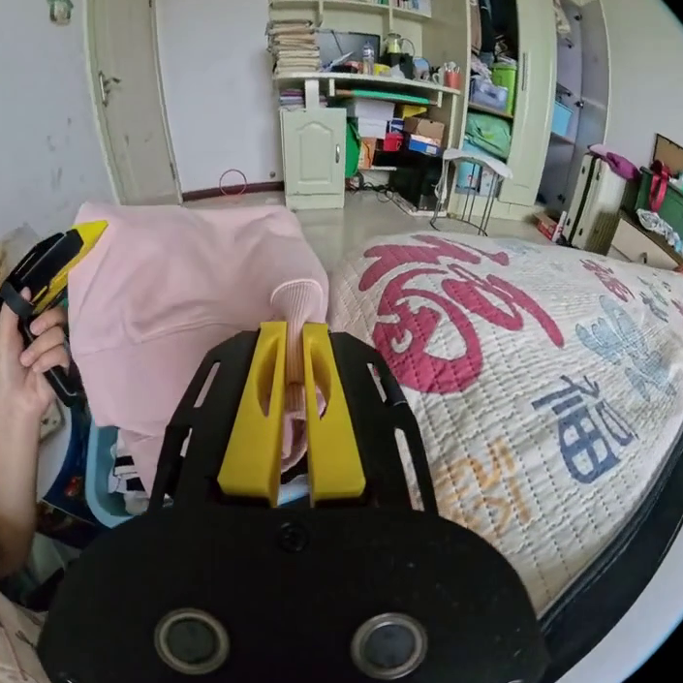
[request] what depth is the point at x=343, y=160 at
Use meters. Tell me briefly.
[reply] 1.85 m from the camera.
[request] Are the camera and the point at x=381, y=188 separated by more than 1 m?
[reply] Yes.
[request] Compute the depth of the point at x=344, y=88 in camera coordinates. Use meters. Answer in a sentence.
[reply] That's 1.54 m.
[request] Work out how far the point at x=501, y=198 is from the point at x=343, y=160. Use meters. Answer in a sentence.
[reply] I'd say 1.54 m.
[request] Which is at a greater distance from the camera, the point at x=518, y=173 or the point at x=162, y=99? Answer in a sentence.
[reply] The point at x=518, y=173 is the farther one.
[request] The point at x=518, y=173 from the point at x=392, y=213, distance? Use meters. Tell me briefly.
[reply] Roughly 1.35 m in a straight line.
[request] Say the depth of the point at x=392, y=213. Use meters. Tell me briefly.
[reply] Maybe 2.12 m.
[request] Estimate depth: the point at x=501, y=198. Use meters. Answer in a sentence.
[reply] It's about 2.17 m away.
